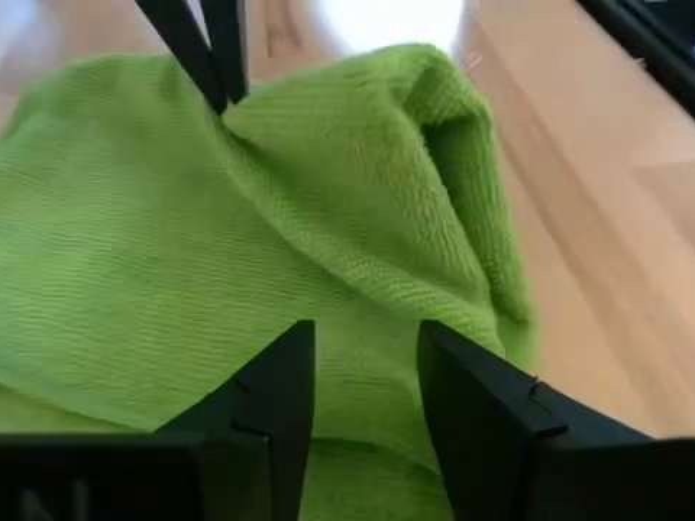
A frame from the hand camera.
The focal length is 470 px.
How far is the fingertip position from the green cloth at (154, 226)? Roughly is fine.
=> About 10 cm from the green cloth at (154, 226).
